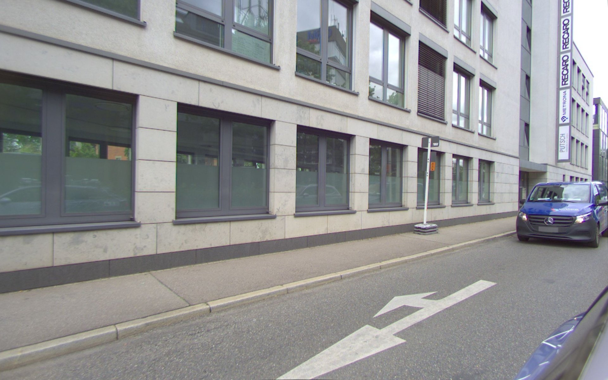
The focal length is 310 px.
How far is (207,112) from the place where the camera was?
5969 millimetres

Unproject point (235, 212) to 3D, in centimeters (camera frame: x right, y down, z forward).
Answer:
(-132, 50, 638)

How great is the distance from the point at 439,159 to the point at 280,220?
325 inches

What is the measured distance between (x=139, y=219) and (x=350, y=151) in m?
5.55

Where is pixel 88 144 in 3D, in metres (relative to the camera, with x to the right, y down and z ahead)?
(-3.23, -0.62, 4.80)

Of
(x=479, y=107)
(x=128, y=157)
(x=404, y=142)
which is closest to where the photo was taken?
(x=128, y=157)

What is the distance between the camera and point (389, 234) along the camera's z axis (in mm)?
9512

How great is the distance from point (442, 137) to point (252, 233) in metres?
8.75

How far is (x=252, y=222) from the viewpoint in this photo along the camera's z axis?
21.1ft

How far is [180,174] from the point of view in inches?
223

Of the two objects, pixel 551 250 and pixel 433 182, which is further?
pixel 433 182

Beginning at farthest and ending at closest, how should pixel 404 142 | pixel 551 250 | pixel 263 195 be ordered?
pixel 404 142 > pixel 551 250 > pixel 263 195

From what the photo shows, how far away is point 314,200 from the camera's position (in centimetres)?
786

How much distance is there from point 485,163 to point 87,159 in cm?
1607

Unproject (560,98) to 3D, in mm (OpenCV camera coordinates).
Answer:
(20235, -6559, 24359)

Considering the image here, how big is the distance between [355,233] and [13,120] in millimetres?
7190

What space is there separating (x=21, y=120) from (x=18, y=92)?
2.05 meters

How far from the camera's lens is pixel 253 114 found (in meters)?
6.41

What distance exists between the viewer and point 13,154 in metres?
4.23

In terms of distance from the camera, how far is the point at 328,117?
781 centimetres

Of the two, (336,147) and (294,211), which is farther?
(336,147)

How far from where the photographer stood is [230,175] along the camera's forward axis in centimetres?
629

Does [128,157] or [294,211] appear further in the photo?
[294,211]
